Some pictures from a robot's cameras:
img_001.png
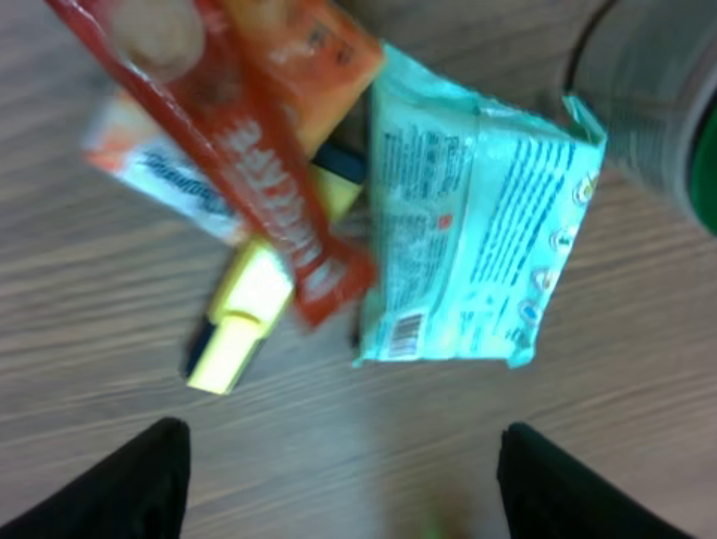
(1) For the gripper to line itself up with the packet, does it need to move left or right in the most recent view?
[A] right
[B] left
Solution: A
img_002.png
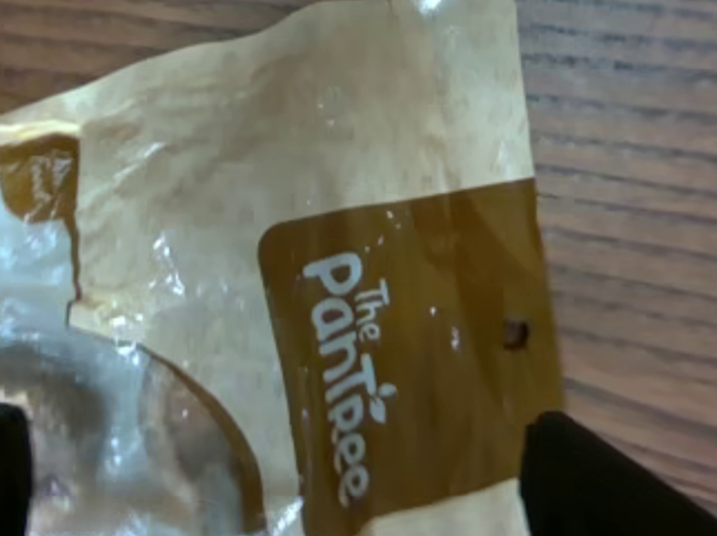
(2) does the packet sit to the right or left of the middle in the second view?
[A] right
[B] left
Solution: B
